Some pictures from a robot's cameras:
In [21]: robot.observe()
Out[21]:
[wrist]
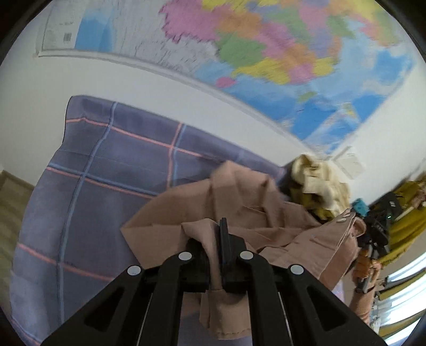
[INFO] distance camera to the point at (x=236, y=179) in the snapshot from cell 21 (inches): 12.6
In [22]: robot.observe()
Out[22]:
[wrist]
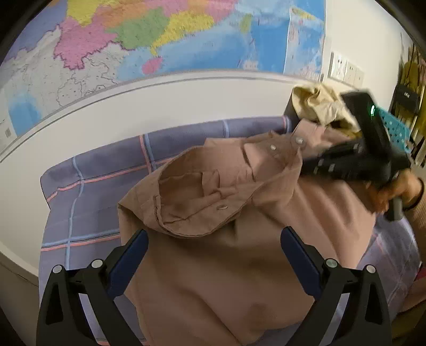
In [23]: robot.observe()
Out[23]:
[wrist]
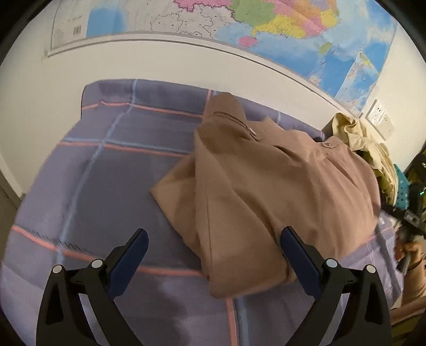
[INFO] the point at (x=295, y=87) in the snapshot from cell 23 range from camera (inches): 11.2
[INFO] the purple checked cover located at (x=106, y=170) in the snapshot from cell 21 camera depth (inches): 9.0
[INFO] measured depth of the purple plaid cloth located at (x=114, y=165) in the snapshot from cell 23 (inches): 6.3
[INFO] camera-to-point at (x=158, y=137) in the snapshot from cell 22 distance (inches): 11.2
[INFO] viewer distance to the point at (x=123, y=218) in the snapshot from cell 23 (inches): 5.1
